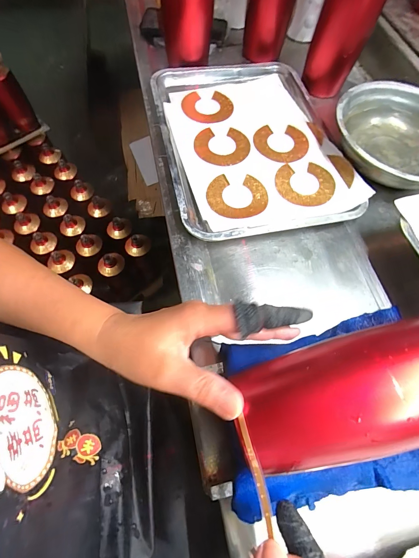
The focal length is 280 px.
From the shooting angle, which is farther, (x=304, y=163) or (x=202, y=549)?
(x=304, y=163)

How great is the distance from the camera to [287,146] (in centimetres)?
43.9

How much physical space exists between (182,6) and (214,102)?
0.159 m

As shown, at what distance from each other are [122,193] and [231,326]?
1.245m

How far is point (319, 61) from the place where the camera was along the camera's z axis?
0.470 m

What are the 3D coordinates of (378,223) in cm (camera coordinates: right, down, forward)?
(23.7, -7.8, 39.9)

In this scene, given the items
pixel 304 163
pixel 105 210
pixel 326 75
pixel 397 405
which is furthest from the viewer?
pixel 105 210

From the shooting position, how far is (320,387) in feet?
0.670

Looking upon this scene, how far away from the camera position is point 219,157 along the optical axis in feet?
1.374

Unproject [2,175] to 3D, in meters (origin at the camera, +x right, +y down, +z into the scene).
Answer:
(-0.707, -0.356, 0.975)

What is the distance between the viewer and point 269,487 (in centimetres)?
22.3

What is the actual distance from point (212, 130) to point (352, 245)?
27.3cm

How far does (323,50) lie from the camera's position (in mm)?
457

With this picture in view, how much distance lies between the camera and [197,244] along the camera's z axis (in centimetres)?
35.5

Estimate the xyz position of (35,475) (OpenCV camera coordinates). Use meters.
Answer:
(-0.127, 0.144, 0.208)

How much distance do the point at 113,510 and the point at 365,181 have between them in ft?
1.622

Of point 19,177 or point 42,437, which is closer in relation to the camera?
point 42,437

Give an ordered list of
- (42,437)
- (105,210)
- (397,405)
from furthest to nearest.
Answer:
(105,210)
(42,437)
(397,405)

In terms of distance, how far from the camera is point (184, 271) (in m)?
0.338

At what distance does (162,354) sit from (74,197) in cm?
88.7

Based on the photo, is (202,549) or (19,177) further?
(19,177)

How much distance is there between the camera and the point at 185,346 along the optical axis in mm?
217

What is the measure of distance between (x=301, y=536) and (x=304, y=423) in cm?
7.4
